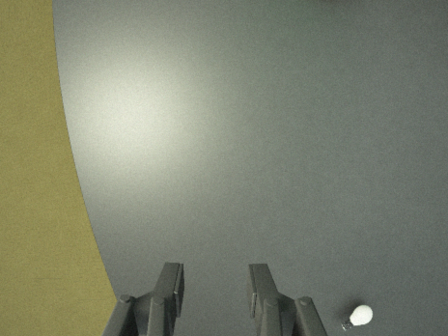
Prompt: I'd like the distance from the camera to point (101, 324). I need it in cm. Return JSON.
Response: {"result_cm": 132.4}

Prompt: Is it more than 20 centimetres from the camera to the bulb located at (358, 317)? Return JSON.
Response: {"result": true}

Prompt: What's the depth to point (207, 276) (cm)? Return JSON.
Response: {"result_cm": 30.1}

